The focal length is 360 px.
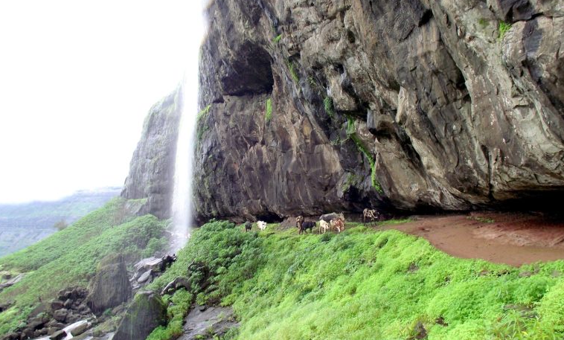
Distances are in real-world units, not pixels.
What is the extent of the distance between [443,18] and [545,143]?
457cm

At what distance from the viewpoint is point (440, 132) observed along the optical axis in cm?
1318

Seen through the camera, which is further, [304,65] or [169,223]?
[169,223]

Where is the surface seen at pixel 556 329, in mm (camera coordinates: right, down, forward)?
(4602, 2685, 6013)

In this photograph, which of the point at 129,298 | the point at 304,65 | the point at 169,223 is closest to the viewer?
the point at 304,65

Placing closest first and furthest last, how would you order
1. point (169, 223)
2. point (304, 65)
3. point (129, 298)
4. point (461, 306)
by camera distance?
1. point (461, 306)
2. point (304, 65)
3. point (129, 298)
4. point (169, 223)

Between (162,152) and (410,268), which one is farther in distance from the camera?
(162,152)

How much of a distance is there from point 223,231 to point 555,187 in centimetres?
2147

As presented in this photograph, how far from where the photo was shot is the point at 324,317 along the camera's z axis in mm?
11179

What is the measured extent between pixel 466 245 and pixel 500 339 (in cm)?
594

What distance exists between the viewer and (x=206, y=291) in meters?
21.7

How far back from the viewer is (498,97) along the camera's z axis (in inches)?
403

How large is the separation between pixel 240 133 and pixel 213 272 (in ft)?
45.6

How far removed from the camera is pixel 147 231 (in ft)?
159

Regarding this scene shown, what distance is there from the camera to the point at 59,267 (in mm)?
42809

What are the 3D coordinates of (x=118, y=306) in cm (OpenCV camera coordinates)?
(-1212, 1011, 2687)

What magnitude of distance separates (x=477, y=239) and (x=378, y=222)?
28.6 feet

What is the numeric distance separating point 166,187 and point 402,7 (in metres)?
52.9

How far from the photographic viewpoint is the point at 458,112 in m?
12.3

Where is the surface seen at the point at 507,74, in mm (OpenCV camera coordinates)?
(5865, -2474, 9334)

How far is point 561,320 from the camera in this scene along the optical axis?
6.09 meters

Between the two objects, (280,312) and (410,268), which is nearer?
(410,268)

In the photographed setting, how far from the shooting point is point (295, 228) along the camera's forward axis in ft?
87.3
